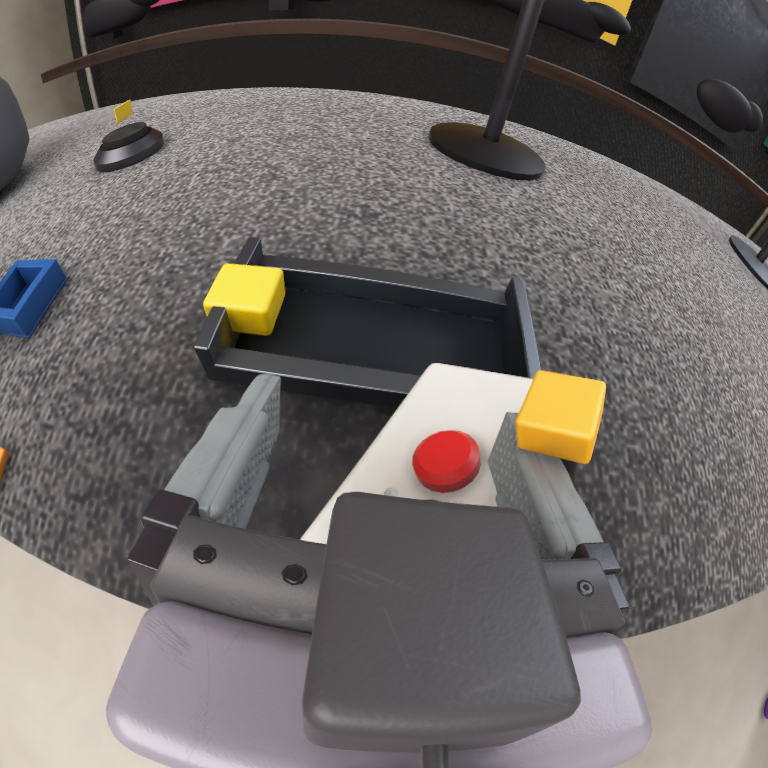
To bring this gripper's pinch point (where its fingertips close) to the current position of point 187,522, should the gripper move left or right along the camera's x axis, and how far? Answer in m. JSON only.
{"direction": "left", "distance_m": 0.043}

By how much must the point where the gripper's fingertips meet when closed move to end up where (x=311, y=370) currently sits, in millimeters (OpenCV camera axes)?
(-60, -27, 133)

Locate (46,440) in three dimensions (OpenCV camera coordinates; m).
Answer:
(-0.329, 0.055, 0.257)

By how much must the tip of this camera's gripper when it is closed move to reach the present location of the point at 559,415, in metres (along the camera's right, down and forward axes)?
(0.055, -0.006, -0.043)

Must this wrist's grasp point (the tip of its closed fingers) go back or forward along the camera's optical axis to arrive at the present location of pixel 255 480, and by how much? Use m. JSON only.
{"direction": "back", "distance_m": 0.033}

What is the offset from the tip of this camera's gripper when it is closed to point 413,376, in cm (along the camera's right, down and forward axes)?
(2.1, -2.2, 14.2)

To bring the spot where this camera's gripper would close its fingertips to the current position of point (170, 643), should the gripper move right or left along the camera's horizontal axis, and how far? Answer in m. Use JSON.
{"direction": "left", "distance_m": 0.036}

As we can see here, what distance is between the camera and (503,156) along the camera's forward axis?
609 mm

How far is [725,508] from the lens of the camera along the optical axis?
309 mm

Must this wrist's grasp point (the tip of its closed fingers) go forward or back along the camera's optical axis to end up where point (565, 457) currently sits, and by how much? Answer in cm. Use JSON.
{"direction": "back", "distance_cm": 4.0}

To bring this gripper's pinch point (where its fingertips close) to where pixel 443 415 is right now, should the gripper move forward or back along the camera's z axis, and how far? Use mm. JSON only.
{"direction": "forward", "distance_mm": 65}

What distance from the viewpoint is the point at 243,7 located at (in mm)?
1787

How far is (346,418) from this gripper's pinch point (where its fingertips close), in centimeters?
16.4

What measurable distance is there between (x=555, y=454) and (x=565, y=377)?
29 mm

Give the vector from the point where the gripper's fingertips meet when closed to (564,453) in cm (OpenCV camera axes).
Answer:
(5.9, 0.7, -4.1)

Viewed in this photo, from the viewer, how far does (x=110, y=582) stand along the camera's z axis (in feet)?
0.69

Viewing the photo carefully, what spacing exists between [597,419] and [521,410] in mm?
27

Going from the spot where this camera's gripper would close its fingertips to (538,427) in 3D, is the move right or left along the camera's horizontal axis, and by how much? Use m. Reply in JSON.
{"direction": "right", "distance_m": 0.048}

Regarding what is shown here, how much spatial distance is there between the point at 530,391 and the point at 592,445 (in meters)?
0.03

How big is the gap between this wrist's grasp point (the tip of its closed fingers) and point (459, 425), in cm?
6.9
